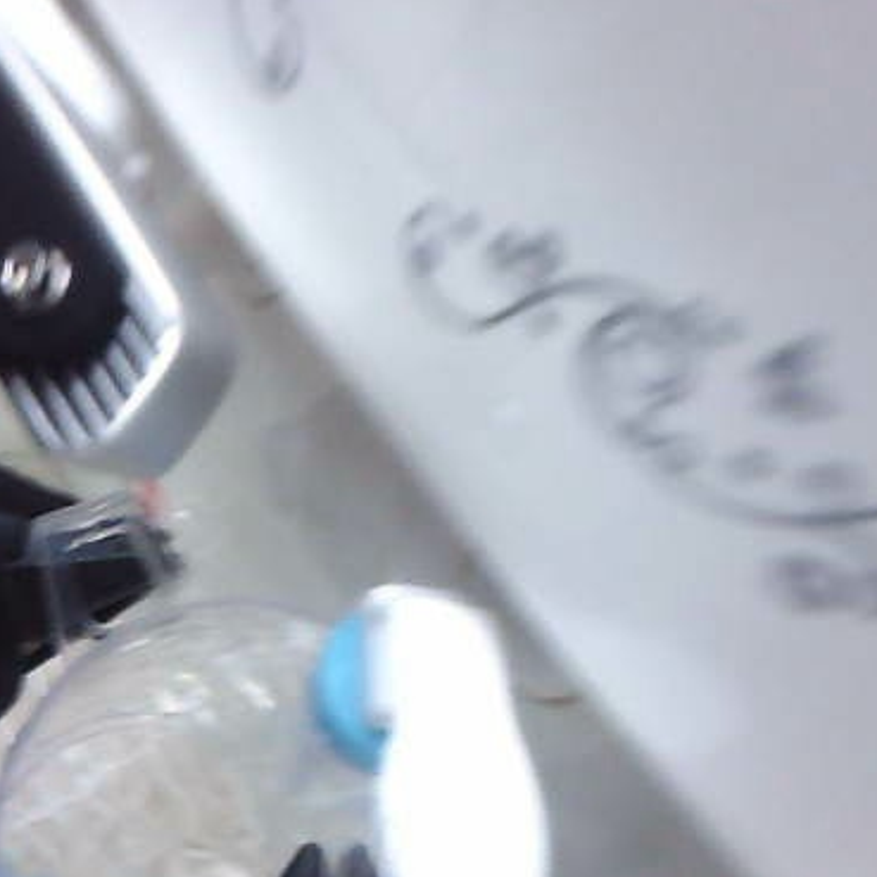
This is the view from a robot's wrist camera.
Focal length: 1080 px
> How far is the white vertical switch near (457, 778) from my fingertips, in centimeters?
About 3.9 centimeters from the white vertical switch near (457, 778).
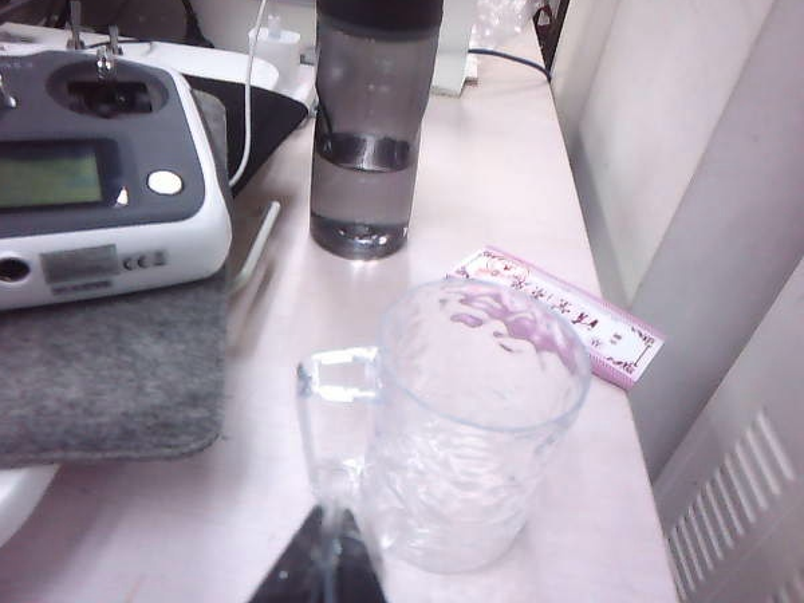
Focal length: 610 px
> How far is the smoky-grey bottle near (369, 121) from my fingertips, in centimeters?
About 29.3 centimeters from the smoky-grey bottle near (369, 121).
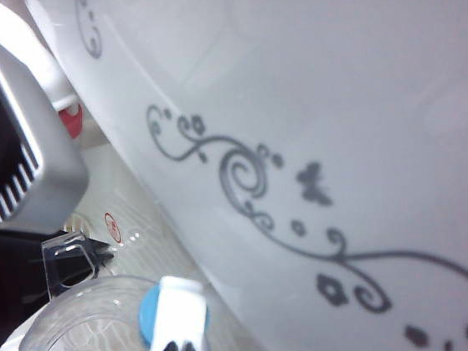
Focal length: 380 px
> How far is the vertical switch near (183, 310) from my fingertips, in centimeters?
About 1.9 centimeters from the vertical switch near (183, 310).
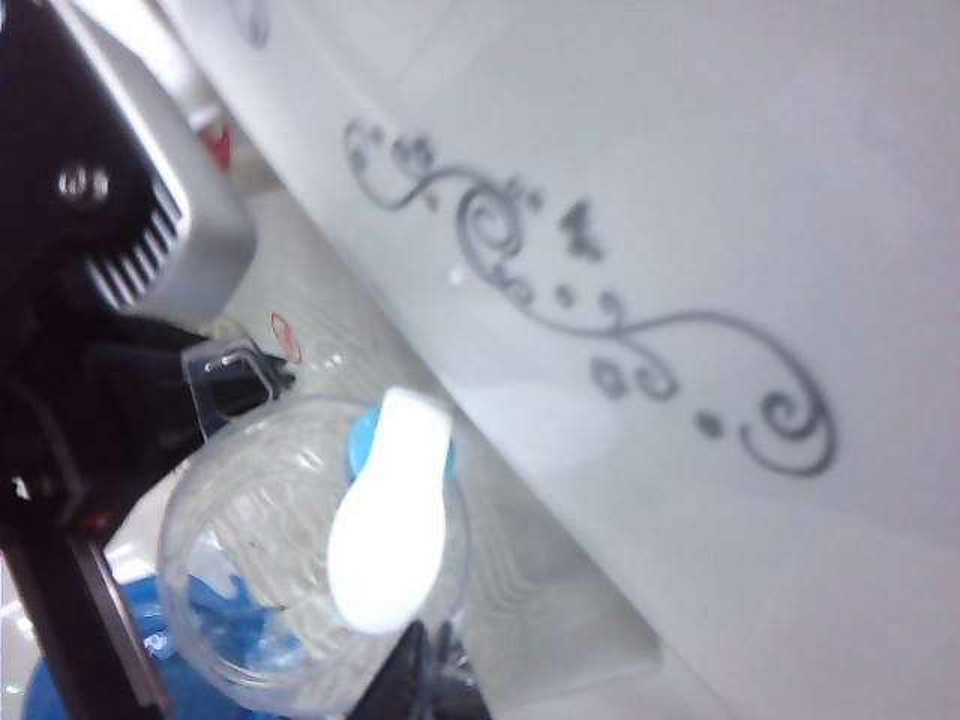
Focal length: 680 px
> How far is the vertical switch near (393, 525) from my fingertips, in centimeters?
About 3.0 centimeters from the vertical switch near (393, 525).
